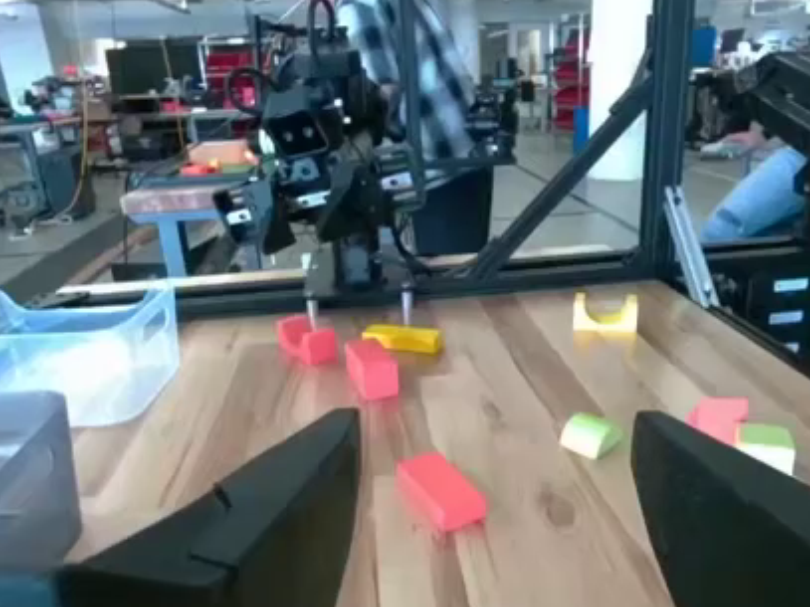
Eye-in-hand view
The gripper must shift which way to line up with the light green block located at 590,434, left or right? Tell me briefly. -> Going by the photo, right.
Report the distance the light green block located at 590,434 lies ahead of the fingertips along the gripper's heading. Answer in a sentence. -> The light green block located at 590,434 is 0.287 m ahead.
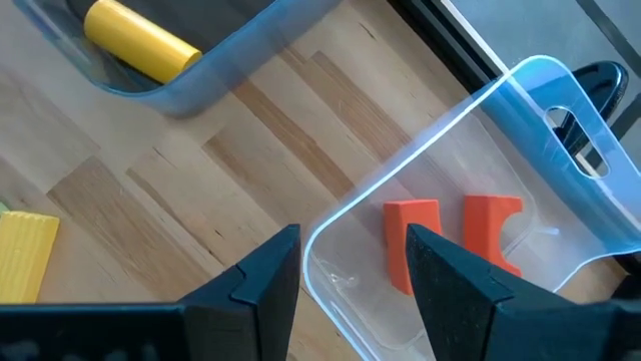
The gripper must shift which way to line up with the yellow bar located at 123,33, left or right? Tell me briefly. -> Going by the photo, left.
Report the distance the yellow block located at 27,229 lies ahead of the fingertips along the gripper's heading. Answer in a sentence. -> The yellow block located at 27,229 is 0.076 m ahead.
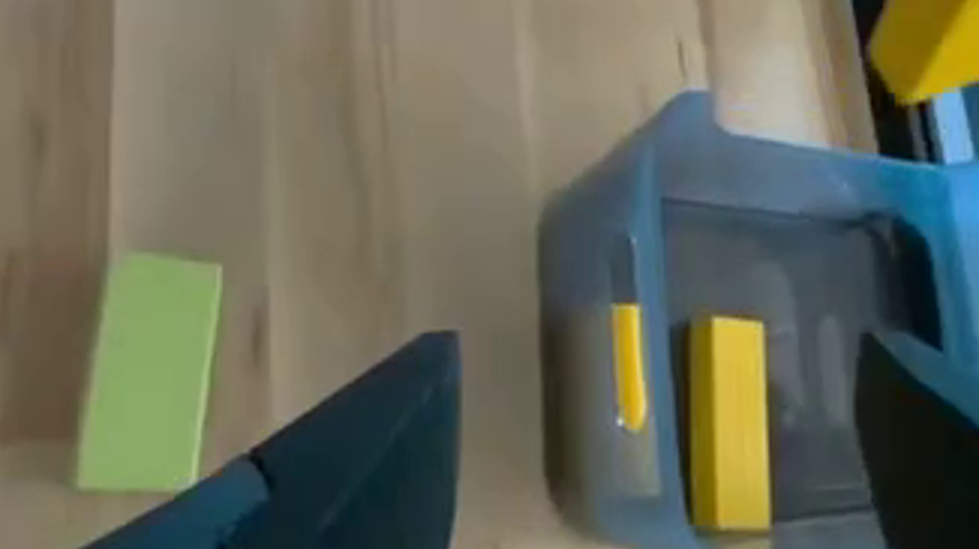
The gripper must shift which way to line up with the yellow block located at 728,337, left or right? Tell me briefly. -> Going by the photo, right.
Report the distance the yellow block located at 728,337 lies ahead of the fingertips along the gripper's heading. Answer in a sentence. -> The yellow block located at 728,337 is 0.220 m ahead.
